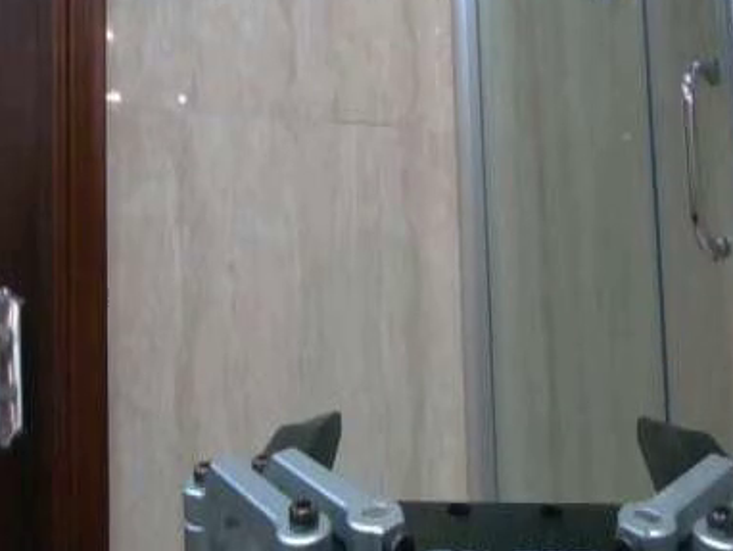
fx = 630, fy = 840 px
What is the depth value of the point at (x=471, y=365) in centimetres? 96.8 centimeters
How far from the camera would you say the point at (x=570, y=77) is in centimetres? 80.2 centimeters
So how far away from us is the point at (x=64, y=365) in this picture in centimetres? 80.9 centimeters
